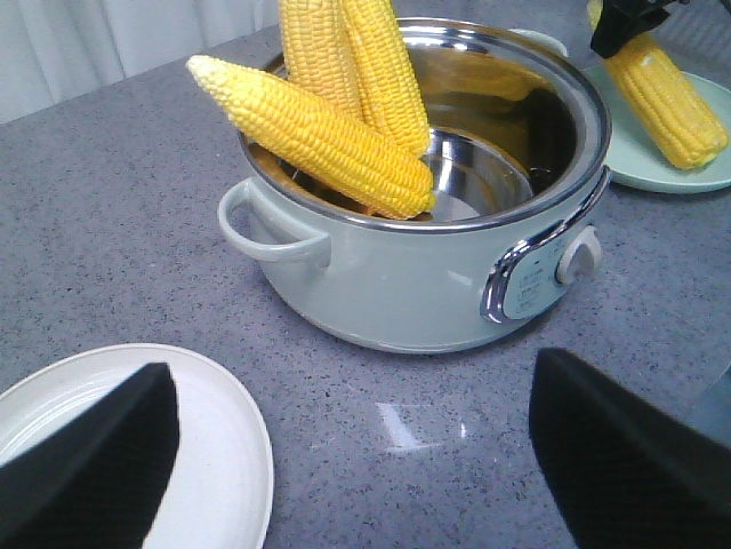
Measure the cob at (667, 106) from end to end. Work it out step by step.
Physical size ≈ 12.5 cm
Opposite edges: (623, 47), (710, 162)
Apparent size = sqrt((710 - 623)^2 + (162 - 47)^2) = 144 px
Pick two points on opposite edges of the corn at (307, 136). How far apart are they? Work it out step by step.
Physical size ≈ 4.3 cm
Opposite edges: (292, 163), (328, 102)
Apparent size = sqrt((328 - 292)^2 + (163 - 102)^2) = 71 px
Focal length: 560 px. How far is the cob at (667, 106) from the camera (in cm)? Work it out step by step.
Distance = focal length * physical size / apparent size = 560 * 12.5 / 144 = 48.6 cm
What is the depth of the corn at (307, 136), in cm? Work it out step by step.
Distance = focal length * physical size / apparent size = 560 * 4.3 / 71 = 33.9 cm
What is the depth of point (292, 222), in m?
0.319
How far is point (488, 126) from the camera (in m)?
0.456
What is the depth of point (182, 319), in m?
0.427
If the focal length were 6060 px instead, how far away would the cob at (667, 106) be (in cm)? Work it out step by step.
Distance = focal length * physical size / apparent size = 6060 * 12.5 / 144 = 526.0 cm
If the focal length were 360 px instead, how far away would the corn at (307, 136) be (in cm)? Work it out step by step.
Distance = focal length * physical size / apparent size = 360 * 4.3 / 71 = 21.8 cm
